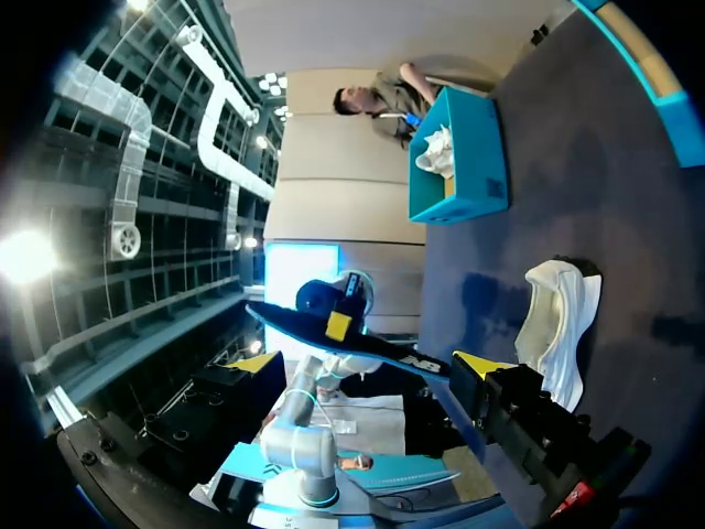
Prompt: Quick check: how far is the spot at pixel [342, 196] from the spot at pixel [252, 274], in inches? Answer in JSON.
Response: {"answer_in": 196.1}

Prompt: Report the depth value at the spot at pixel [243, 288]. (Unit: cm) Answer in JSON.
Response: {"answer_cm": 585.2}

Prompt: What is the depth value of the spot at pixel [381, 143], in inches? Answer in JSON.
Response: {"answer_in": 85.0}

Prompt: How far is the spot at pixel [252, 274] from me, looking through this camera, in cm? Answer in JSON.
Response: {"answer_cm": 600.7}

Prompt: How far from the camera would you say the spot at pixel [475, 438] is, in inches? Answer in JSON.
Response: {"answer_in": 18.2}

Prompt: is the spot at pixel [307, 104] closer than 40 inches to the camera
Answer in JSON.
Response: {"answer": false}

